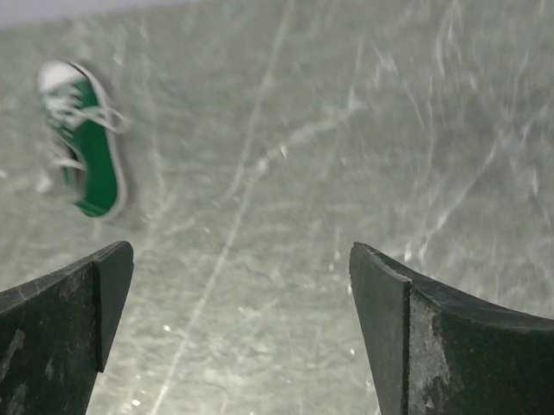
Operator: Find the real distance, not the image one, between the point @ [400, 130] and the spot at pixel [410, 151]. (Unit: centimeters)
Robot: 3.0 centimeters
Operator: If I'm looking through this camera, how far away is the sneaker @ [84, 147]? (Unit: centimeters)
Robot: 47.2 centimeters
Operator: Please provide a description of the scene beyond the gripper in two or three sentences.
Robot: A single green sneaker with a white toe cap and white laces rests on a grey-green surface with pale, marble-like veins and flecks. The sneaker is towards the upper left of the view. The rest of the surface is clear of objects.
Operator: how far the sneaker @ [84, 147] from the spot at pixel [507, 46]
(Unit: centimeters)
Robot: 54.5 centimeters
Operator: Please report the distance between the lens and the point @ [400, 130]. (Unit: centimeters)
Robot: 46.9 centimeters
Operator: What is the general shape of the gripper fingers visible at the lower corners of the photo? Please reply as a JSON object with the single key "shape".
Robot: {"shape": "blocky and angular"}
